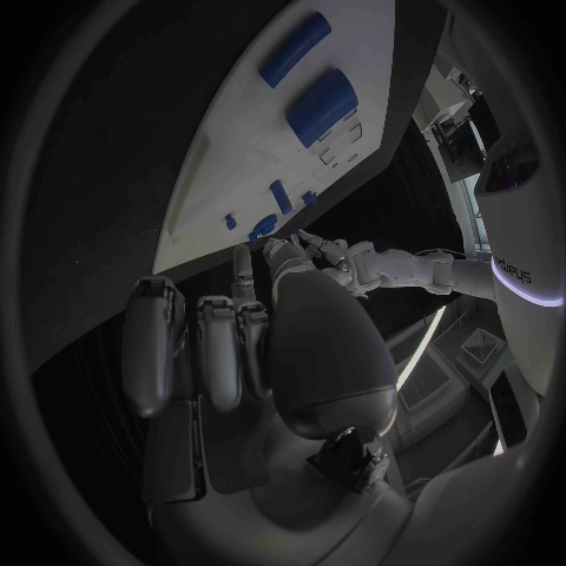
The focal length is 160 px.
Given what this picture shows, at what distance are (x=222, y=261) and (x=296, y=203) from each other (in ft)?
0.78

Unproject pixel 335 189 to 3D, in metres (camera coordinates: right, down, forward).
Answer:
(0.179, -0.237, 0.453)

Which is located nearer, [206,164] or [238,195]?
[206,164]

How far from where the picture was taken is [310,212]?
1.809ft

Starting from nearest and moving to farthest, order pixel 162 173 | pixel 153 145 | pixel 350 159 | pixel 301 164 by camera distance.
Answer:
pixel 153 145
pixel 162 173
pixel 301 164
pixel 350 159

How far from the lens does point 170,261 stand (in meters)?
0.22

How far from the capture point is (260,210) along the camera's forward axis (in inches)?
10.05

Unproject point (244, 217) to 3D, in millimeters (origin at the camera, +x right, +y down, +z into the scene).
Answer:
(-54, -81, 237)

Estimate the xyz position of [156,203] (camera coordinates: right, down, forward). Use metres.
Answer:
(-0.118, -0.061, 0.118)

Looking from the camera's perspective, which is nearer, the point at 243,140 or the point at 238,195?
the point at 243,140

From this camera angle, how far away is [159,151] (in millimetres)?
80

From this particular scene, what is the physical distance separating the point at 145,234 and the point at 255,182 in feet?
0.44

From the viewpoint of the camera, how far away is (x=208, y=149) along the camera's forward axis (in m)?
0.09

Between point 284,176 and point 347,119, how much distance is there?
98mm

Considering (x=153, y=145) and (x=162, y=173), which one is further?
(x=162, y=173)

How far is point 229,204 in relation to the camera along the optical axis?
175 millimetres

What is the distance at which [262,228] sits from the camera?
339 millimetres

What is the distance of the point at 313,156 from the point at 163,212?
8.21 inches

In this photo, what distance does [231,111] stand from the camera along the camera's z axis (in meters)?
0.09

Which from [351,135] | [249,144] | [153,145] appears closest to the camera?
[153,145]

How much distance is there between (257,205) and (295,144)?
0.09 metres

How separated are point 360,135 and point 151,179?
245mm

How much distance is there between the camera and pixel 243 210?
0.694ft
